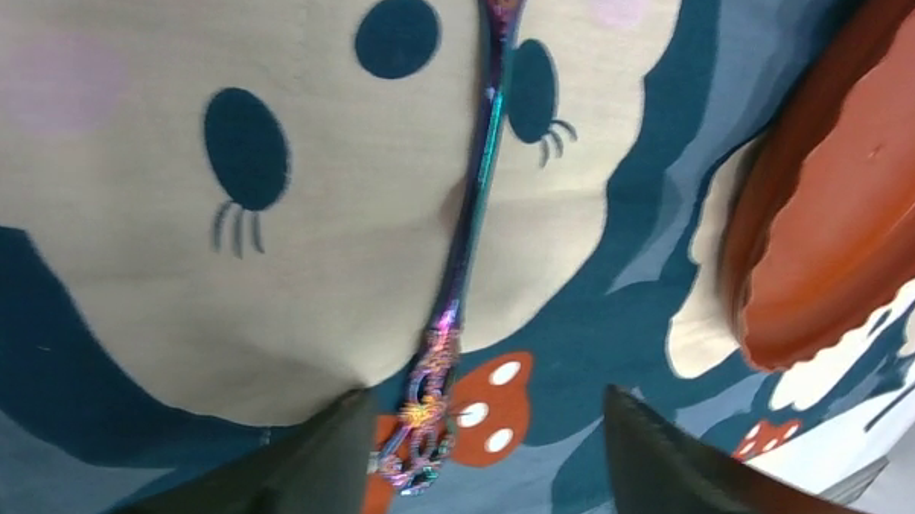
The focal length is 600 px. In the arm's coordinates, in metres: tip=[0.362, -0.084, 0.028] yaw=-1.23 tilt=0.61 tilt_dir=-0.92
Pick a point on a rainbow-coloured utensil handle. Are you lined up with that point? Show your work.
Rainbow-coloured utensil handle: pixel (413, 456)
Where the gripper would land if lowered straight down: (458, 373)
Gap right in the image ≈ -0.015 m
Gap up in the image ≈ -0.027 m
Image right, in the arm's axes = (cos(yaw), sin(yaw)) = (cos(-1.23), sin(-1.23)) = (0.334, -0.942)
Image up, in the arm's axes = (-sin(yaw), cos(yaw)) = (0.942, 0.334)
Move = gap right * image right + gap up * image up = -0.015 * (0.334, -0.942) + (-0.027) * (0.942, 0.334) = (-0.030, 0.005) m
New position = tip + move = (0.362, -0.084) + (-0.030, 0.005) = (0.332, -0.079) m
Length of the move = sqrt((-0.030)^2 + 0.005^2) = 0.030 m
Lined up (within 0.02 m)? 0.030 >= 0.02, so no
